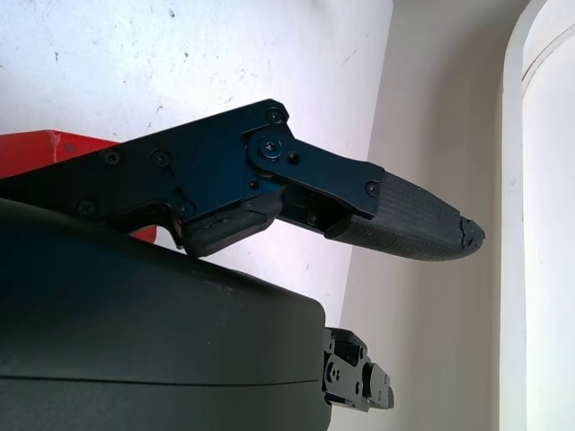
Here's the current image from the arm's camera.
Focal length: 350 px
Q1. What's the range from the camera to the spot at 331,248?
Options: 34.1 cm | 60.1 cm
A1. 60.1 cm

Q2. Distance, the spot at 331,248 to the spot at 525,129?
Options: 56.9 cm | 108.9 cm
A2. 56.9 cm

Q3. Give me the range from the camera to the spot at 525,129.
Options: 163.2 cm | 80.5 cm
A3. 80.5 cm

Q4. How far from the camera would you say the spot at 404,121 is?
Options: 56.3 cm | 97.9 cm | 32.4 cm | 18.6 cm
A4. 97.9 cm

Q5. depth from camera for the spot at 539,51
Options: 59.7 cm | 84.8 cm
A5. 84.8 cm

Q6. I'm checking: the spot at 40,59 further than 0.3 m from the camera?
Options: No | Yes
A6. No

